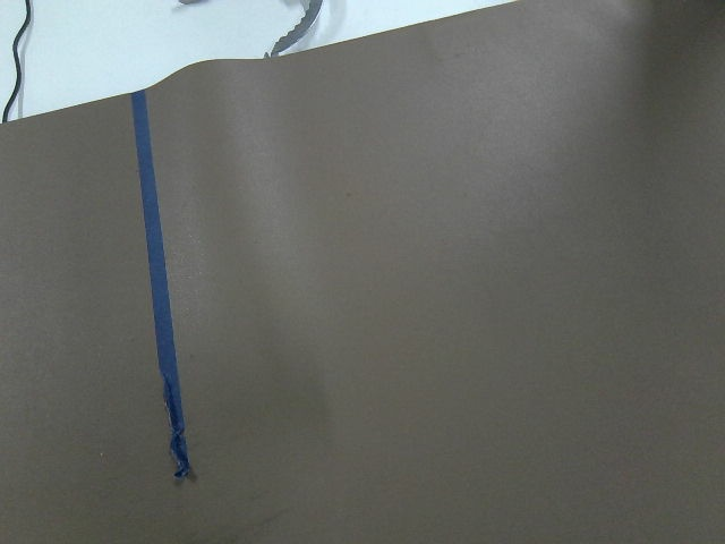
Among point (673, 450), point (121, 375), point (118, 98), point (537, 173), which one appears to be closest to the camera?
point (673, 450)

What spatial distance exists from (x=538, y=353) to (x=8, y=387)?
0.296 metres

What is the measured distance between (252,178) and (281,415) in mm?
147

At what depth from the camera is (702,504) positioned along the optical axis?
0.829 ft

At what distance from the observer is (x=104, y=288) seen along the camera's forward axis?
0.312 meters

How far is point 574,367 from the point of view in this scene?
27.8cm

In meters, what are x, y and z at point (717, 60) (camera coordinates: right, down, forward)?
(0.229, -0.138, 0.337)

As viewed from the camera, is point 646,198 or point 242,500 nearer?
point 242,500

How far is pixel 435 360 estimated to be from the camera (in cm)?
28.5

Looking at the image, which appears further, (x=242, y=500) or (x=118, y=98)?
(x=118, y=98)

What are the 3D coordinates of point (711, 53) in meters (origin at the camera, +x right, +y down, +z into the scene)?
(0.226, -0.143, 0.339)

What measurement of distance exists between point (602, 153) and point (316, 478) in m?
0.251

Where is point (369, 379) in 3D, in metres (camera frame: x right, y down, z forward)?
(0.004, 0.056, 0.284)

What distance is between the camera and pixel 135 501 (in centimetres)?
27.1

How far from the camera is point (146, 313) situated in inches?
12.02

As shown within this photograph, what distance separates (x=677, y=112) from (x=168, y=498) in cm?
37.0

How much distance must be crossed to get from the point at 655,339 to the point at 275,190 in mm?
231

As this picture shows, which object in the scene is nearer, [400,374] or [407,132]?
[400,374]

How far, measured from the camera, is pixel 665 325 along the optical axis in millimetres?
282

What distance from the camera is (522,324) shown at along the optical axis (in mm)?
288

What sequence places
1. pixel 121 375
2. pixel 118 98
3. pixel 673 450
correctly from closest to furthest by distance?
pixel 673 450 < pixel 121 375 < pixel 118 98

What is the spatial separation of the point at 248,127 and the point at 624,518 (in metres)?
0.307

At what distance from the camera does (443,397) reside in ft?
0.913
